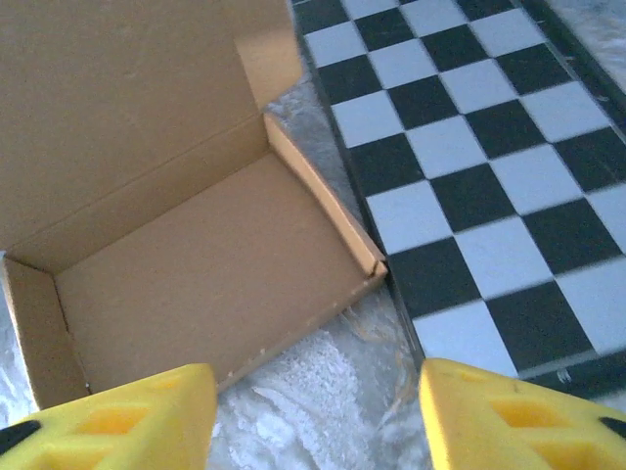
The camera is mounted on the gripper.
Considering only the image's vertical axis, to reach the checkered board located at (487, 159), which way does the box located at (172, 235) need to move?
up
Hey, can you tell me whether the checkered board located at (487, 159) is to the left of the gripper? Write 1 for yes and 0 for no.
0
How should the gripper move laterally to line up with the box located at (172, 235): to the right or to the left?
left
